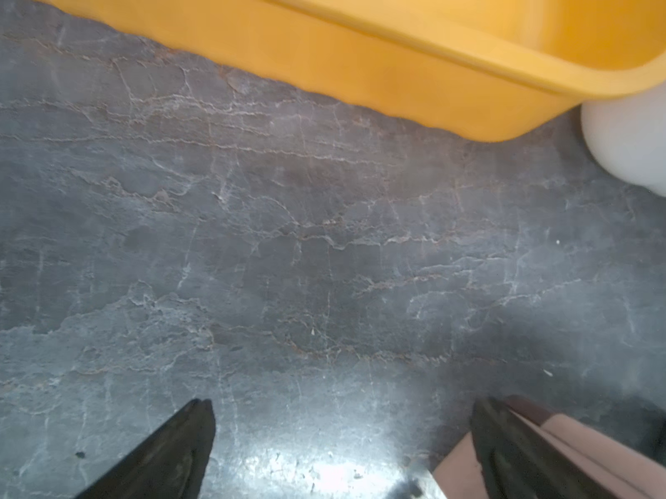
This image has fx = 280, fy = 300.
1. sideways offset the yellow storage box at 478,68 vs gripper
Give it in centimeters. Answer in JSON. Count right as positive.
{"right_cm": 4.6}
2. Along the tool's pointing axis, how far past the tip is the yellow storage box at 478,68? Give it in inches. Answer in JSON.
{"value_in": 1.8}
